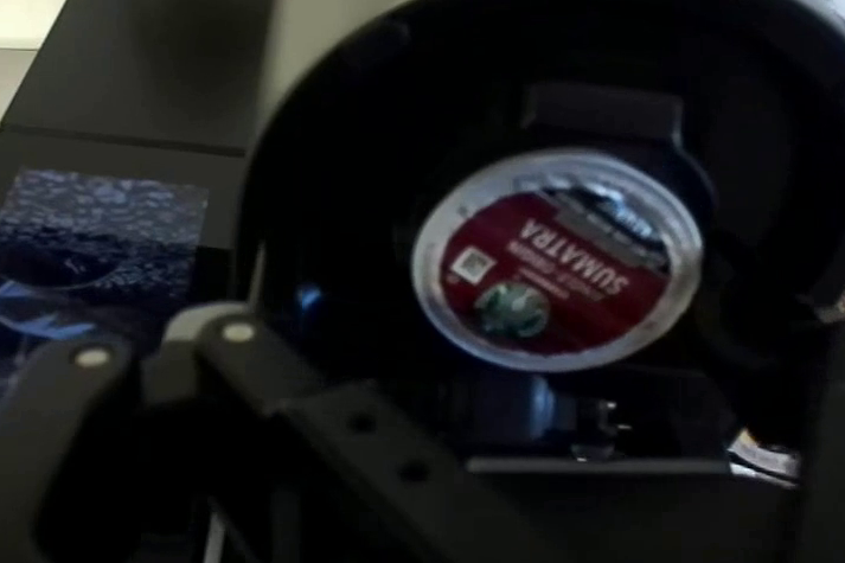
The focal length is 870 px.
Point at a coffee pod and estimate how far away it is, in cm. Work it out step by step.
Position in the image: (558, 262)
Edge pixels: (412, 281), (702, 239)
Size in pixels = sqrt((702 - 412)**2 + (281 - 239)**2) = 293 px
Actual size ~ 5.0 cm
Depth = focal length * actual size / size in pixels = 870 * 5.0 / 293 = 14.8 cm
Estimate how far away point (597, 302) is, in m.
0.156
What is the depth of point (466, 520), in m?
0.077
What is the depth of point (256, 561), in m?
0.103
